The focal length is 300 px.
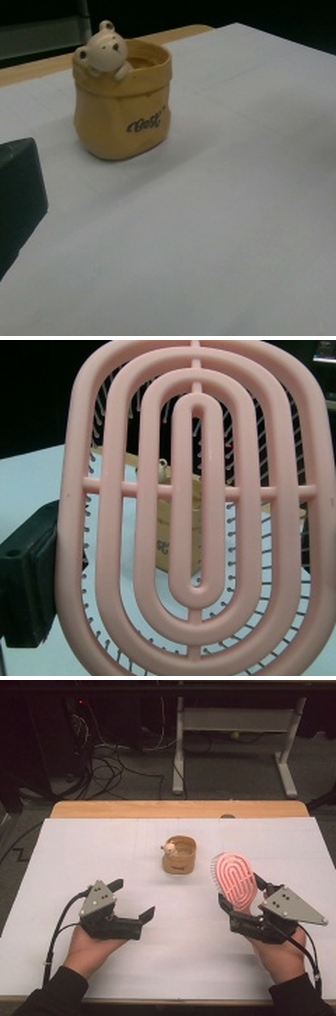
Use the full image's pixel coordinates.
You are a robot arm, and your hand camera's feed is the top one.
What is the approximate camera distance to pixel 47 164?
0.255 metres

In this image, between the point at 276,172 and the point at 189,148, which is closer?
the point at 276,172

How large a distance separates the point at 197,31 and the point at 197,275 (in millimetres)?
542

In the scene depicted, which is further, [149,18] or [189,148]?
[149,18]

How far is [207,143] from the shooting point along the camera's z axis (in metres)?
0.287

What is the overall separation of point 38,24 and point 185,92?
1.500m

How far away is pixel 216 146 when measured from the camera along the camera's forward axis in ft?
0.929

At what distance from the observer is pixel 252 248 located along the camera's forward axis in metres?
0.198

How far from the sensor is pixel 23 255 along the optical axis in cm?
18.9

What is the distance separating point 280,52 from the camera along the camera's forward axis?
0.483 m

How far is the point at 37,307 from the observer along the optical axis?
165 mm

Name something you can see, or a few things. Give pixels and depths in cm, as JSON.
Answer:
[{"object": "pot", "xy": [124, 98], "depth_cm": 22.6}]

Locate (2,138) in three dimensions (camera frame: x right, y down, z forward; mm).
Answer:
(-150, -27, 281)

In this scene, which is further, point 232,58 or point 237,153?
point 232,58

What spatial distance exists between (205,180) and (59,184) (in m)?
0.114

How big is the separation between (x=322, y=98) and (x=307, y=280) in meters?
0.264

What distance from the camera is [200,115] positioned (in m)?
0.325

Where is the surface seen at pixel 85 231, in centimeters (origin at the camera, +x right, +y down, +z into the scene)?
(-5.4, 4.2, 20.4)
